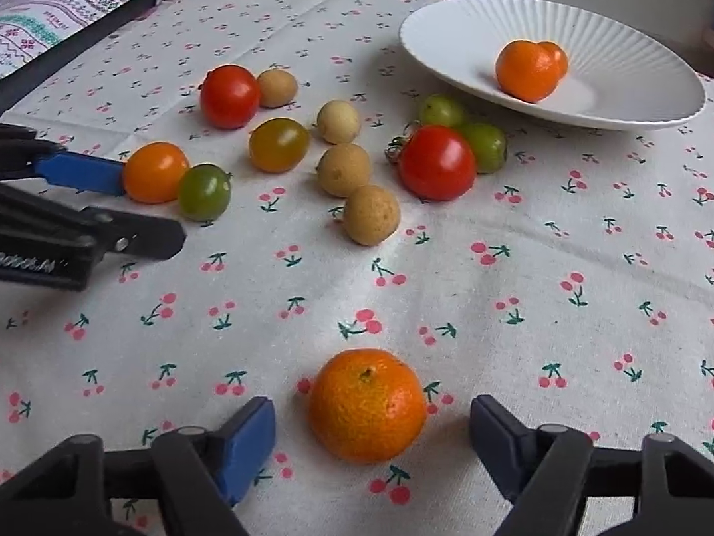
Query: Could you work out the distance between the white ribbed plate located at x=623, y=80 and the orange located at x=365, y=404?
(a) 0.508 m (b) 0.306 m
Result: (b)
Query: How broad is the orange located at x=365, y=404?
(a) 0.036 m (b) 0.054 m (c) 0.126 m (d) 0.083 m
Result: (a)
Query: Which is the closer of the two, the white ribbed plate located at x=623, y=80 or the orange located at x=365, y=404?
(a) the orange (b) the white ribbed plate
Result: (a)
